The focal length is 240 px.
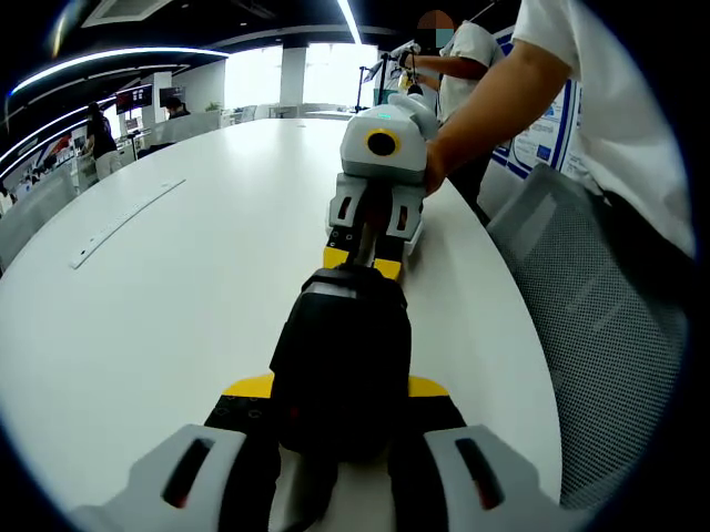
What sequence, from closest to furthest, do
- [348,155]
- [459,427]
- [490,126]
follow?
[459,427] → [348,155] → [490,126]

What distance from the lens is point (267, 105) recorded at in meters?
4.12

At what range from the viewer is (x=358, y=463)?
0.10 metres

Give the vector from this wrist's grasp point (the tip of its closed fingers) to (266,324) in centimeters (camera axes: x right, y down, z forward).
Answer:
(-6.1, -2.0, 4.4)

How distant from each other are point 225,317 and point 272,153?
20.79 inches

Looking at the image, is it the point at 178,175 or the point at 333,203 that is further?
the point at 178,175

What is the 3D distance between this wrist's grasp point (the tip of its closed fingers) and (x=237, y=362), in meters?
0.08

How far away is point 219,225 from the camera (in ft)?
0.82

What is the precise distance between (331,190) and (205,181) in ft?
0.83

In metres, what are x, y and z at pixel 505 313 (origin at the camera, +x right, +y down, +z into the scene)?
(0.158, 0.042, 0.192)

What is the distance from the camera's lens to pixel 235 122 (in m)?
3.83

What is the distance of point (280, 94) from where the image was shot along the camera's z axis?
4102mm

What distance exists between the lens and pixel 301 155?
535 millimetres

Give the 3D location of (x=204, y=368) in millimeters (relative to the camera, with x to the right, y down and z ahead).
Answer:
(-93, 64, 124)

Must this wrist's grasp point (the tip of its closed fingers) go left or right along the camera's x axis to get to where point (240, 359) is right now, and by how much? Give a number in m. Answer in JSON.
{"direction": "left", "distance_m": 0.073}

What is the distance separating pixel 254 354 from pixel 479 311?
0.19m

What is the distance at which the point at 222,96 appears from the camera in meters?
3.98

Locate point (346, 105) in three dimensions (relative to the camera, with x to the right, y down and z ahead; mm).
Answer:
(6, -3555, 4139)

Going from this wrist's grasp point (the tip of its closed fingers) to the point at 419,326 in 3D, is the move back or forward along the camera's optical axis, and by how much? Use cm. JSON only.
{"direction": "forward", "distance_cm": 5.8}

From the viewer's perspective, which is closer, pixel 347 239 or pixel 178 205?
pixel 347 239

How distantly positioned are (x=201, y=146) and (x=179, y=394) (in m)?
0.90

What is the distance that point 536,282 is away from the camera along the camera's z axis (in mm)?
228

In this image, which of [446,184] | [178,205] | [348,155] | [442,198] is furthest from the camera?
[446,184]

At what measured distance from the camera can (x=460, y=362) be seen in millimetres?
150

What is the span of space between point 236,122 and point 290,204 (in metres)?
5.19

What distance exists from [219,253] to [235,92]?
629.7cm
